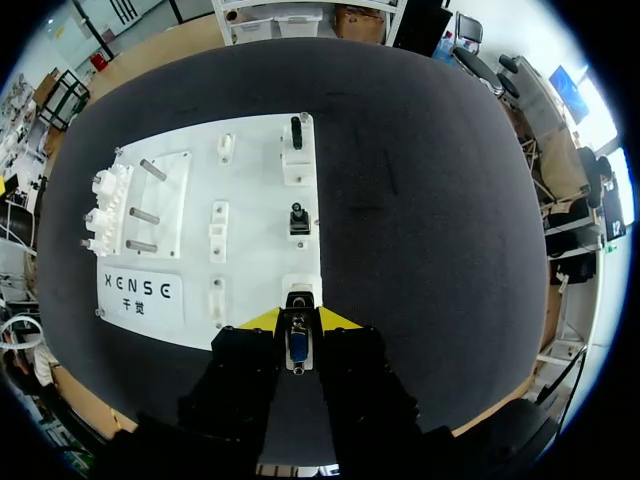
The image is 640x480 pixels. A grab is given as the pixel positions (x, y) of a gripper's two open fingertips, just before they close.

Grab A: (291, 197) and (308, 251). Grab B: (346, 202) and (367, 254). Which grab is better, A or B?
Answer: A

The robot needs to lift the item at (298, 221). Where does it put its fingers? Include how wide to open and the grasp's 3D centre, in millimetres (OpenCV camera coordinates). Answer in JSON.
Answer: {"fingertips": [[279, 223], [322, 225]], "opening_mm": 38, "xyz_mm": [-7, -8, 188]}

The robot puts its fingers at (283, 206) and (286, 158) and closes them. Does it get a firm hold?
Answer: No

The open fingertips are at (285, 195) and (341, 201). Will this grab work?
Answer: No

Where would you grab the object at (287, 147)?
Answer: [[271, 130], [323, 157]]

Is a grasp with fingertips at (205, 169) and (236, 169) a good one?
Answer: No

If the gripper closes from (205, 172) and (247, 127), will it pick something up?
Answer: Yes

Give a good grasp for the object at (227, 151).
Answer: [[212, 148], [242, 149]]

